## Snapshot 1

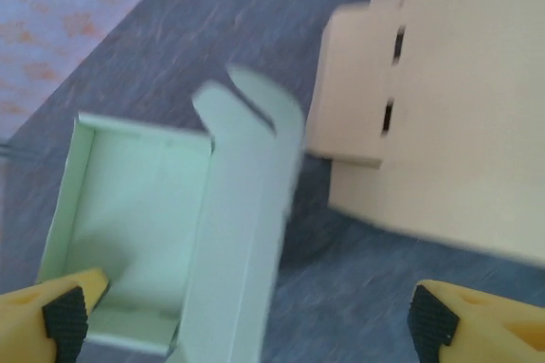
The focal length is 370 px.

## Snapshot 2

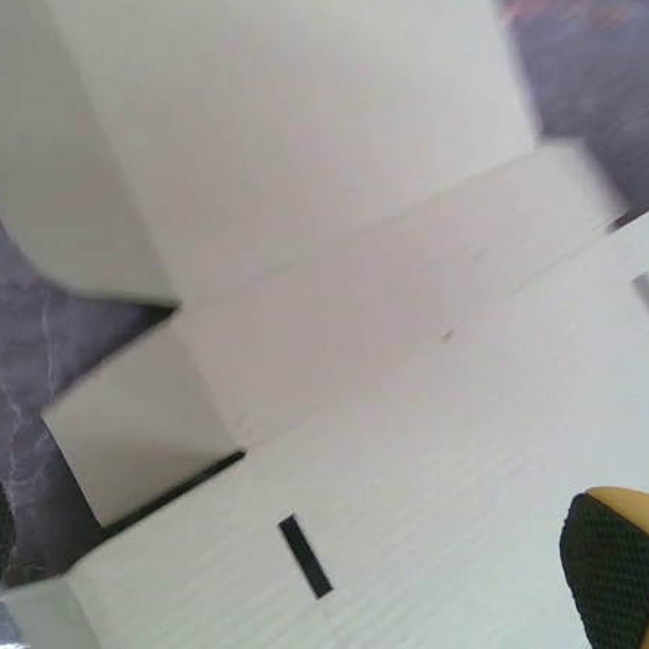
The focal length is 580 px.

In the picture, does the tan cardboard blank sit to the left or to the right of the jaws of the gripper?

left

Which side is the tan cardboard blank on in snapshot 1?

right

